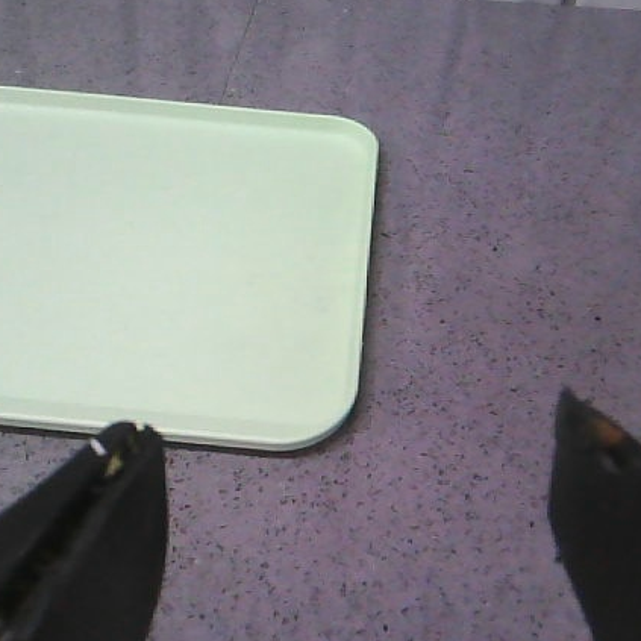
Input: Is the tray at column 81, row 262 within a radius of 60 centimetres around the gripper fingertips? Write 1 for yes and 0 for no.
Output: 1
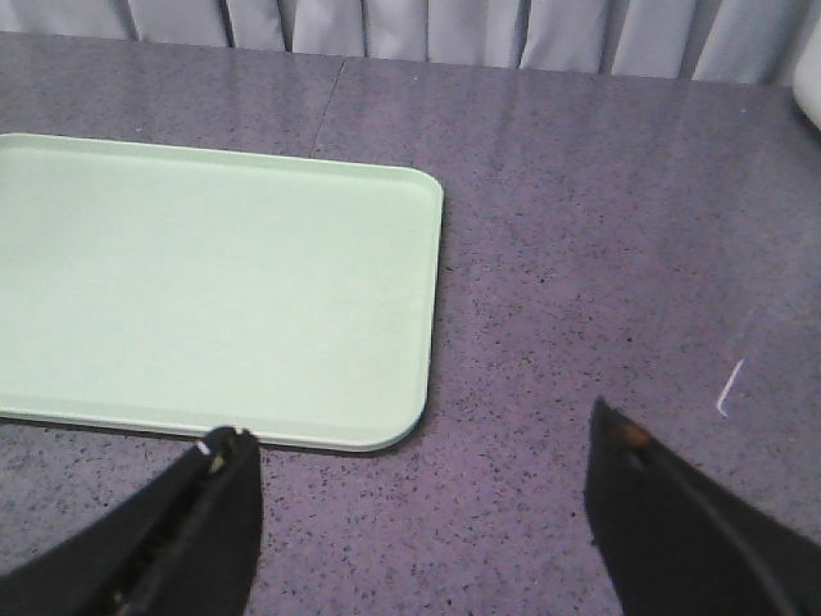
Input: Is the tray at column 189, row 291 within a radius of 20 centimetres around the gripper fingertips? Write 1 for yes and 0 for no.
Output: 0
